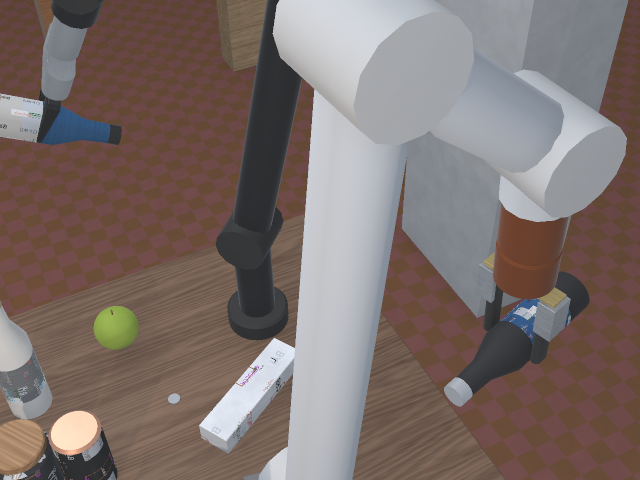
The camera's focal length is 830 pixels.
* **point column 396, row 301 depth (from camera):** 240.5 cm
* **camera proximity point column 532, row 462 vs the box @ column 249, row 396:** the box @ column 249, row 396
* **the bottle @ column 64, row 129 ↔ the box @ column 249, row 396 distance:** 46.7 cm
* **point column 100, row 469 compared to point column 259, row 291, nearer:** point column 100, row 469
* **the can @ column 82, row 447 z distance from camera:** 104.0 cm
* **the bottle @ column 64, row 129 vs point column 479, row 57 farther:** the bottle @ column 64, row 129
* **viewer distance to point column 19, row 345:** 112.5 cm
* **camera-to-point column 161, row 466 distance:** 115.5 cm
